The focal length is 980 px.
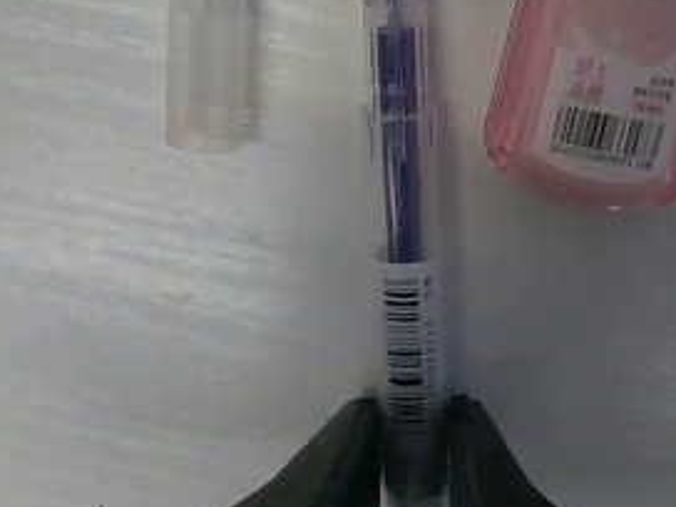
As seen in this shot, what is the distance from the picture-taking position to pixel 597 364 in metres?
0.140

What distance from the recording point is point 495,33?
0.125 m

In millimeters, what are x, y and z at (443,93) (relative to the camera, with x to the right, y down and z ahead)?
(14, -21, 128)

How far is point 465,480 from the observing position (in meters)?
0.108

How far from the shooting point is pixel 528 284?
13.7cm

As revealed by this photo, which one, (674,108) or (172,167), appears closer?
(674,108)

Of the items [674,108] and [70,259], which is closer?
[674,108]

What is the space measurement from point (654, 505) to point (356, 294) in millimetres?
59

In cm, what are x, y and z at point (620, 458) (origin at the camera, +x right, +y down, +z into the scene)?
(4.3, 3.2, 14.6)

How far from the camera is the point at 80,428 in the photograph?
154mm

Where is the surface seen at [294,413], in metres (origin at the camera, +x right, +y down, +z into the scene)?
(-0.006, 0.024, 0.149)

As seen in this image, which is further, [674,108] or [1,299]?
[1,299]

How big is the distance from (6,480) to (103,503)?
1.5cm

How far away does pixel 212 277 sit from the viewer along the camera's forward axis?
142 millimetres

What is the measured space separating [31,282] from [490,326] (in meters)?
0.066

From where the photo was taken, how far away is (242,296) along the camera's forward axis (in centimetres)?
14.2

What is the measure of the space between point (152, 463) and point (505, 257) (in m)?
0.064

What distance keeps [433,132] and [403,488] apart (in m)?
0.054

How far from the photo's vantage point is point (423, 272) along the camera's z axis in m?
0.135

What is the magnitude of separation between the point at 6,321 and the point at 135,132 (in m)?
0.036

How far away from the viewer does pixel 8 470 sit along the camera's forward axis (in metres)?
0.158
